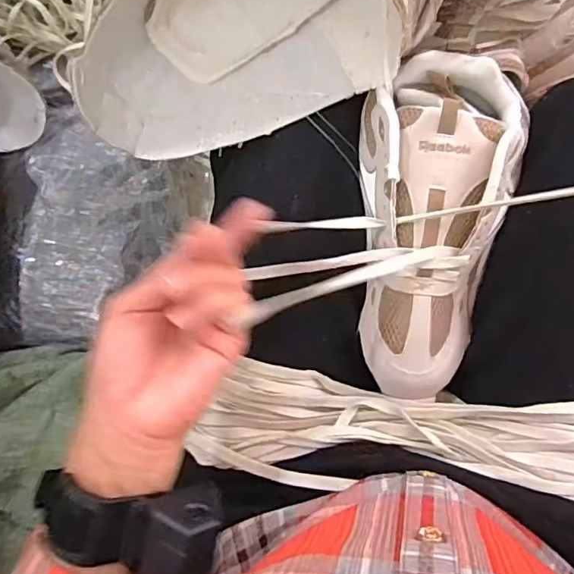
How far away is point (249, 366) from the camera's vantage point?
0.393 m

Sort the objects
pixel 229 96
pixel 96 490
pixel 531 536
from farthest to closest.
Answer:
pixel 229 96 → pixel 531 536 → pixel 96 490

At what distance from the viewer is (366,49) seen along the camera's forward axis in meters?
0.352

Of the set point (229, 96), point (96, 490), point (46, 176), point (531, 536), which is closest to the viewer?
point (96, 490)

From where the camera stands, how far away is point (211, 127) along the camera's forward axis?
385 millimetres

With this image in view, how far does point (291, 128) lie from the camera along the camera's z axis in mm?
364

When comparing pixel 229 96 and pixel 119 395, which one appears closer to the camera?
pixel 119 395

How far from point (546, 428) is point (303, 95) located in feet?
0.949

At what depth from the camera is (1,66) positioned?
63.8 cm

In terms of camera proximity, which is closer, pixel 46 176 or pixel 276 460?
pixel 276 460

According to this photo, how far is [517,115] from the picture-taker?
347mm

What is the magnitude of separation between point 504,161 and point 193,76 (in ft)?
0.729

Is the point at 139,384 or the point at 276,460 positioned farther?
the point at 276,460

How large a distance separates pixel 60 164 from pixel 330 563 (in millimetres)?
589

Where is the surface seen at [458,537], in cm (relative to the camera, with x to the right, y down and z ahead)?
(8.1, 11.5, 24.6)

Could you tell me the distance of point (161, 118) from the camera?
15.67 inches

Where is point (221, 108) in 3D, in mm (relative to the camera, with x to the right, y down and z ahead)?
(-45, -129, 380)

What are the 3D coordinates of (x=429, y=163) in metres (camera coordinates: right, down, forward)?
(0.097, -0.083, 0.337)

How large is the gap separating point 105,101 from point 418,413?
1.034ft

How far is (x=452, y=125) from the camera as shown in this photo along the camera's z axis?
33.1cm

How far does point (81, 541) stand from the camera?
28.5 cm

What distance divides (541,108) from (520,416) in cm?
21.9
